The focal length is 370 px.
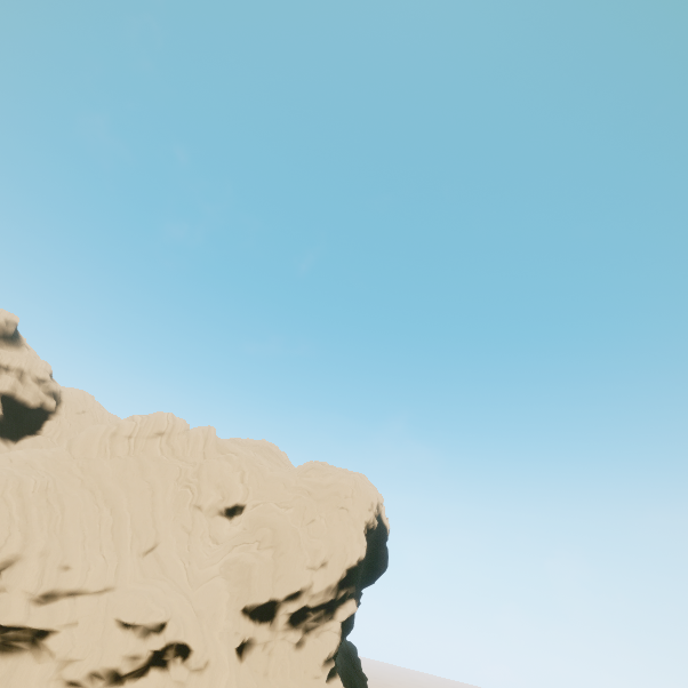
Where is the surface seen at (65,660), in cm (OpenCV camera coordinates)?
(-1757, 1997, 2204)

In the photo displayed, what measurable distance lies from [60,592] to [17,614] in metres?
2.33

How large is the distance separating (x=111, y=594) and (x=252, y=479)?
14.7 m

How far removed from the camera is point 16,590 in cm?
2250

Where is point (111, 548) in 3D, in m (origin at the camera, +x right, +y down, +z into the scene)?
(-18.21, 16.02, 27.63)

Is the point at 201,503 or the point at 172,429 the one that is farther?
the point at 172,429

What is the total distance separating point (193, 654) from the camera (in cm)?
2401

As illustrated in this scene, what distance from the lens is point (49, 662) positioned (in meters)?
21.8

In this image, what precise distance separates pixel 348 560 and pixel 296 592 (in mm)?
4937

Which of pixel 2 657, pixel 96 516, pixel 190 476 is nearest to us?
pixel 2 657

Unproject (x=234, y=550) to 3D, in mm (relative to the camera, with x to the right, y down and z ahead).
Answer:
(-9299, 17523, 30148)

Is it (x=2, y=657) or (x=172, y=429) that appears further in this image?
(x=172, y=429)

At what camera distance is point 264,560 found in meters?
29.3

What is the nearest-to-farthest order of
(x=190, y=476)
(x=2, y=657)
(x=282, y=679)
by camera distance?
1. (x=2, y=657)
2. (x=282, y=679)
3. (x=190, y=476)

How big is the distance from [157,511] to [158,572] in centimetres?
563

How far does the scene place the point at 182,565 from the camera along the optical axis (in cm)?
2952

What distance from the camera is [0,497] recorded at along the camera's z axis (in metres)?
25.6

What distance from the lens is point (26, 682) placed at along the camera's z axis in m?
21.0

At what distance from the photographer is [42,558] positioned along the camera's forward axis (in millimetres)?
24056

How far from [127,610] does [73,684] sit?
4.27m

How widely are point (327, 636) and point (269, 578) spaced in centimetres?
675

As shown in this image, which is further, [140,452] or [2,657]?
[140,452]

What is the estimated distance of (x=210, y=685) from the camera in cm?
2330
